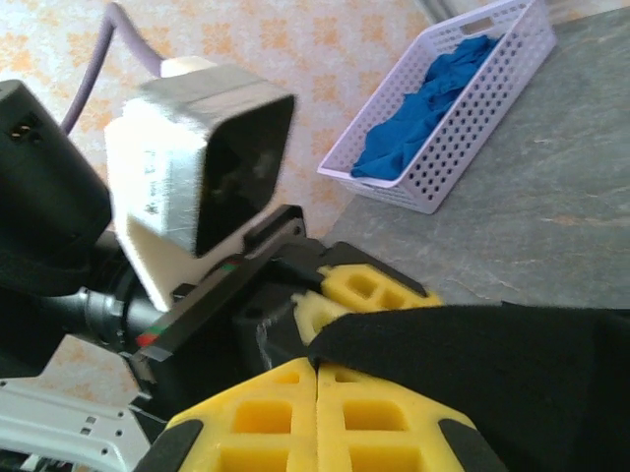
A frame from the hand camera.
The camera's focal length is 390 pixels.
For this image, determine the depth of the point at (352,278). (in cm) Around 13.6 cm.
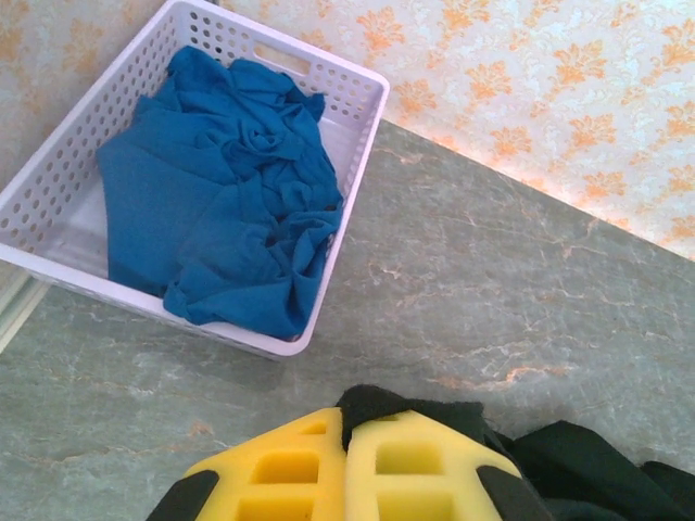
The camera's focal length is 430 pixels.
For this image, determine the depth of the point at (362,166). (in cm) Around 41.6 cm.
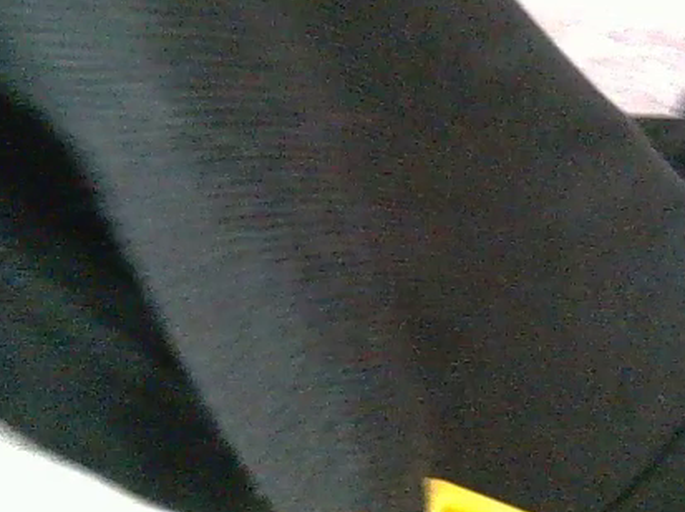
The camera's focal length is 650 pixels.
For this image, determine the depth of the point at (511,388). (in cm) Around 10.5 cm.
